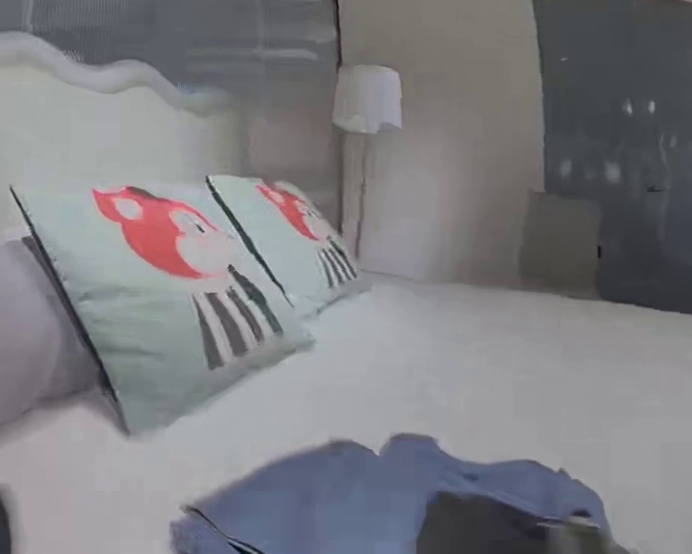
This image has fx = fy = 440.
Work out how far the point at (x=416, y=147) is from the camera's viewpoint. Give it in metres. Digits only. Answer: 2.85
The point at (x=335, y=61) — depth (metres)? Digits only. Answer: 2.80
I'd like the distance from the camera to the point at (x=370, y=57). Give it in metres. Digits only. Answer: 2.85
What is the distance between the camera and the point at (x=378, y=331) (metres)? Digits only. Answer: 0.89
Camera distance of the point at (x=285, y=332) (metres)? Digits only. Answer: 0.68
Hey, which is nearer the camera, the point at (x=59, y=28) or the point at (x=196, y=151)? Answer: point at (x=59, y=28)
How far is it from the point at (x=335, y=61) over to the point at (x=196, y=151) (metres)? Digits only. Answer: 1.91
